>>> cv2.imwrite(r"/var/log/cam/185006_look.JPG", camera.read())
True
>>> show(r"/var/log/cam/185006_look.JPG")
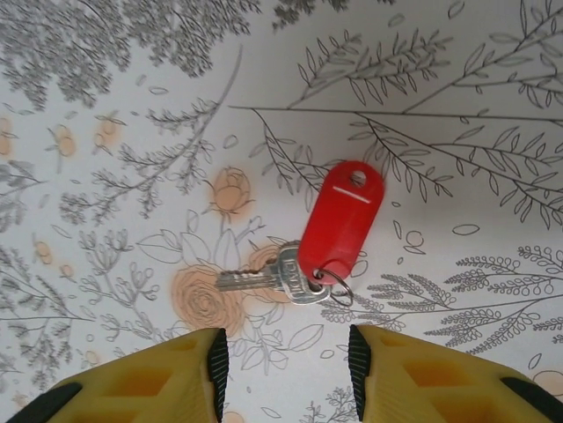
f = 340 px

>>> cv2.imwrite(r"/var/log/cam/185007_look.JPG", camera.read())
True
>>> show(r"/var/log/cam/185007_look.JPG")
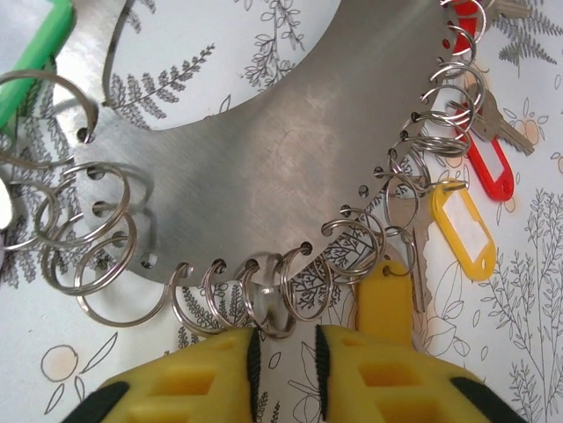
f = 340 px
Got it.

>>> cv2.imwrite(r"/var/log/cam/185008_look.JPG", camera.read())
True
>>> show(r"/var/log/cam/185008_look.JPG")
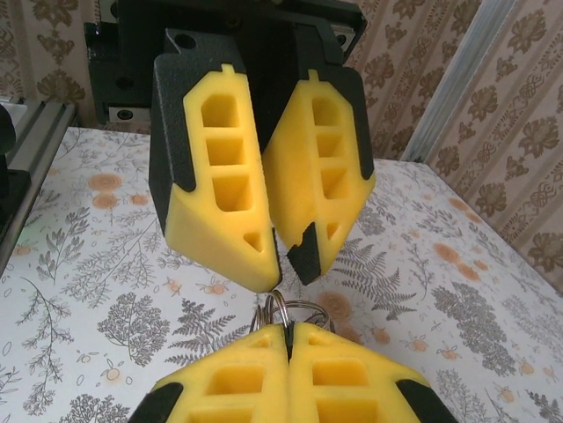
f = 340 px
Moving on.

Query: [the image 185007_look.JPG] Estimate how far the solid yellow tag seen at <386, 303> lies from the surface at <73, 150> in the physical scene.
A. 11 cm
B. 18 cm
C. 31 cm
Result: A.
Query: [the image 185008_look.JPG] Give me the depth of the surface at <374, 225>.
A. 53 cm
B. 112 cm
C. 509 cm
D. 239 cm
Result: A.
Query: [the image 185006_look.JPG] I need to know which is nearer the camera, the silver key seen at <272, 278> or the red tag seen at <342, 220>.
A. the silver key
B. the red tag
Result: B.
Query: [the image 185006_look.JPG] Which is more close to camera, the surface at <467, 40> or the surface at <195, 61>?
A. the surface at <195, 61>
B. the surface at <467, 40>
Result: B.
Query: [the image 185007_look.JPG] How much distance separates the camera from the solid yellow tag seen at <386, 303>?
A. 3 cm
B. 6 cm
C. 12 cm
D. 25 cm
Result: C.
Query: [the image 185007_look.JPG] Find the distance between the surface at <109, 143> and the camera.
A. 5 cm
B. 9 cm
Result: B.
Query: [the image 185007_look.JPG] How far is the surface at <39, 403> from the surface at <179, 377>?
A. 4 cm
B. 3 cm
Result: A.
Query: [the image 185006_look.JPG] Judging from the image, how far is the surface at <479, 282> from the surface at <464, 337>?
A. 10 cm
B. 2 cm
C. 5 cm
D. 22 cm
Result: B.
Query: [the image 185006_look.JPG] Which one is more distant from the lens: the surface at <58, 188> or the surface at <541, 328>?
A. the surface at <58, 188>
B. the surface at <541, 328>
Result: A.
